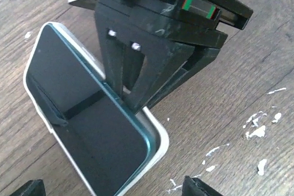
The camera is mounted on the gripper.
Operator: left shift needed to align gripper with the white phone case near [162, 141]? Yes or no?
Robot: no
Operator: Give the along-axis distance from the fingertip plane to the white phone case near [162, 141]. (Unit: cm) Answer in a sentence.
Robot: The fingertips would draw even with the white phone case near [162, 141] after a forward move of 5.3 cm.
